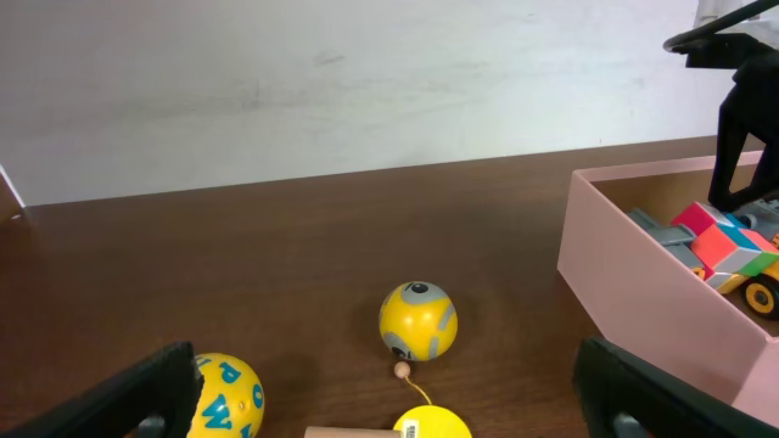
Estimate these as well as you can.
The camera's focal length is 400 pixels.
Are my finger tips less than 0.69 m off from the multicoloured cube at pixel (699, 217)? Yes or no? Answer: yes
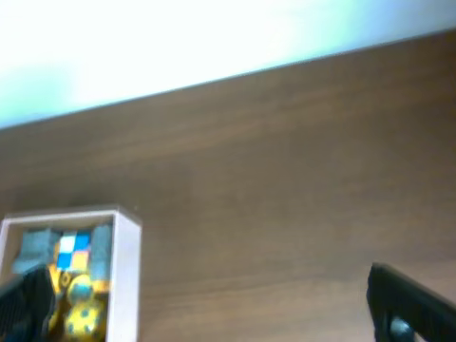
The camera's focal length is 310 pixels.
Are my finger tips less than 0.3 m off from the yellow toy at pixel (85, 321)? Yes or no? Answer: no
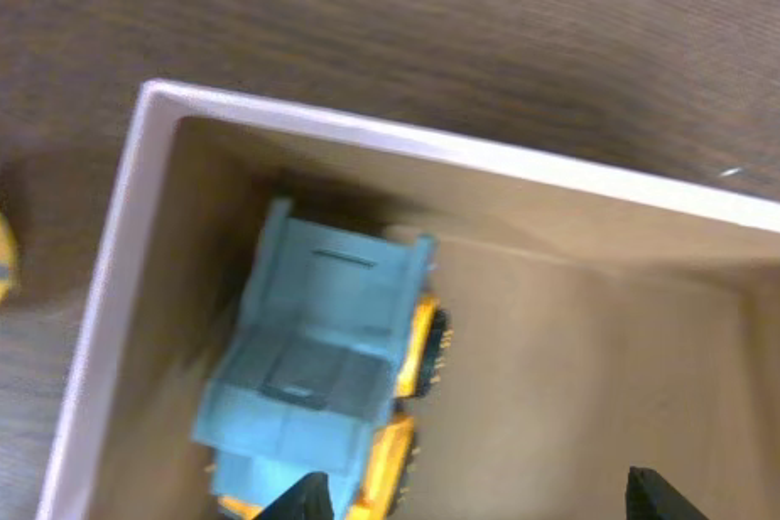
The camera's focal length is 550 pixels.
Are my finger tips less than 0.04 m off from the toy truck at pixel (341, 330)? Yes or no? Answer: no
